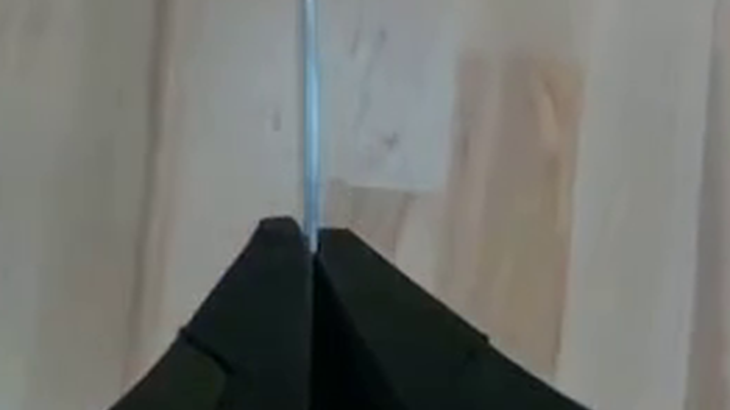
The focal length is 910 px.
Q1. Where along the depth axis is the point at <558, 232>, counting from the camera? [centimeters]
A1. 31.7 centimeters

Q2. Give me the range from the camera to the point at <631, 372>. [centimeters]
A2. 32.4 centimeters

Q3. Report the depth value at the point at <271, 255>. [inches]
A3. 3.8 inches

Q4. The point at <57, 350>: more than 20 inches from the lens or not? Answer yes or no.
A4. no

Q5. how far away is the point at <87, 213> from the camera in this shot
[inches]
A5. 11.3 inches

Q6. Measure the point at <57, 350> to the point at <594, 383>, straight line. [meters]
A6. 0.178 meters

